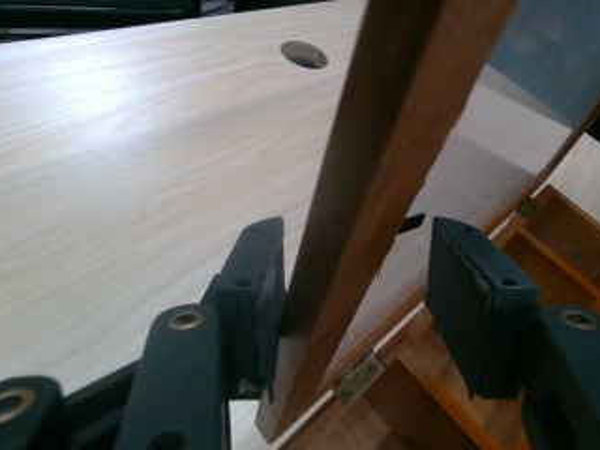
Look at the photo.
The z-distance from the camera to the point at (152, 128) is 290 millimetres.
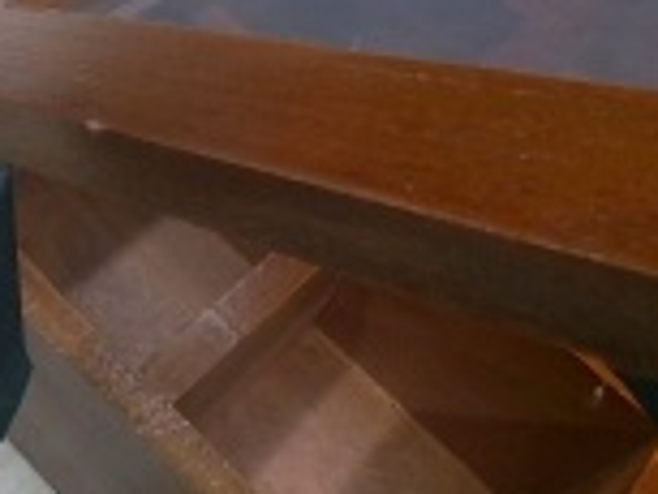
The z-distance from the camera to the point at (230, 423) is 189 millimetres.
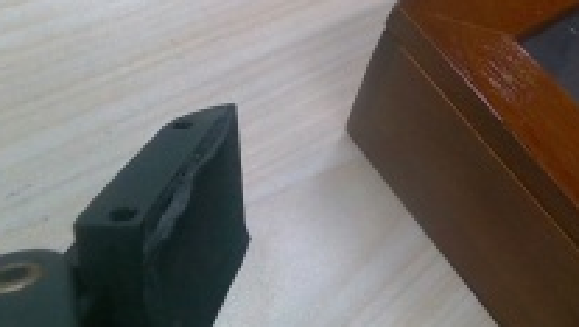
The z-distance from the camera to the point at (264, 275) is 175 millimetres.
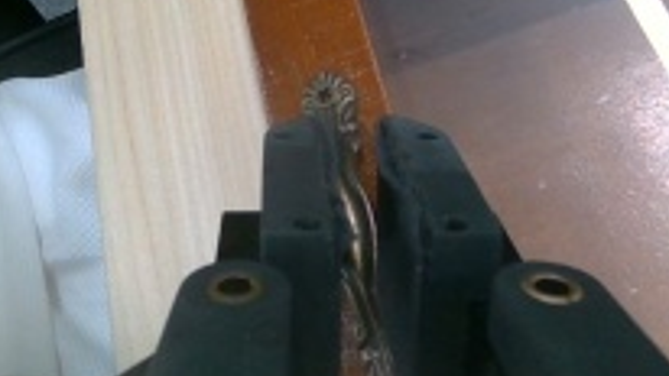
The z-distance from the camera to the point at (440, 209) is 86 millimetres.
